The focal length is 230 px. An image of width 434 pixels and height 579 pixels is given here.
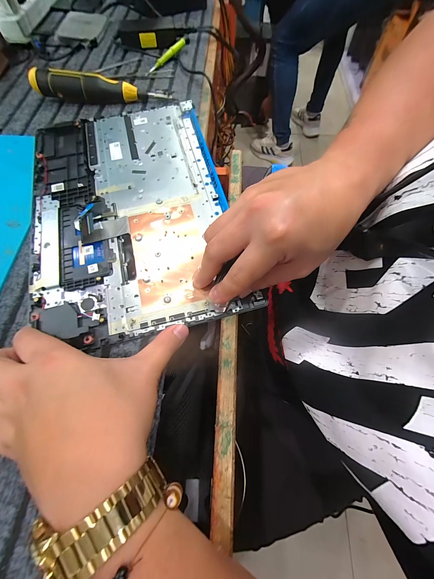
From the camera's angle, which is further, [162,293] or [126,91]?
[126,91]

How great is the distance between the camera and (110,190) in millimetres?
309

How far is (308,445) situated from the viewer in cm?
36.0

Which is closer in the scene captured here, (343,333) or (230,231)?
(230,231)

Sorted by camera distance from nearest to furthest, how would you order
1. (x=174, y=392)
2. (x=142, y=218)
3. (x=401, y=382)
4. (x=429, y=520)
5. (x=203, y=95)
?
1. (x=429, y=520)
2. (x=401, y=382)
3. (x=174, y=392)
4. (x=142, y=218)
5. (x=203, y=95)

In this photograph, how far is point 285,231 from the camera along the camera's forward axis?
169mm

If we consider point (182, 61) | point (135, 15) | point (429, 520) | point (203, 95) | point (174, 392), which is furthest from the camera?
point (135, 15)

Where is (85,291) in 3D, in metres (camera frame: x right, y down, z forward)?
(-0.142, 0.003, 0.255)

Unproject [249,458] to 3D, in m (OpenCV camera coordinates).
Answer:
(0.051, 0.264, 0.367)

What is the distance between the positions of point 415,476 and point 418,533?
2.9cm

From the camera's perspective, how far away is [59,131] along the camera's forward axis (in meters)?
0.353

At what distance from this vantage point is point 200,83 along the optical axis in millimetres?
435

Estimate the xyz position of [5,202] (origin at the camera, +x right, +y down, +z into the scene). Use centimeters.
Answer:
(-27.4, -11.4, 30.5)

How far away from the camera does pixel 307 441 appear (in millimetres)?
361

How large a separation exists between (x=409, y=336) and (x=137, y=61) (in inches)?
24.90

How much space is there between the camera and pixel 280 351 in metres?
0.335

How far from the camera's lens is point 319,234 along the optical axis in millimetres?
181

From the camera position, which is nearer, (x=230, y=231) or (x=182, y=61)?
(x=230, y=231)

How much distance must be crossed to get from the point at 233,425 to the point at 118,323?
14.8cm

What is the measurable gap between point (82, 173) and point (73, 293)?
0.180 m

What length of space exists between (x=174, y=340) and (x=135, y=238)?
0.437 feet

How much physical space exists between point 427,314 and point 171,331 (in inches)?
8.03

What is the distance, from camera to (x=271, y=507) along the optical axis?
362 mm
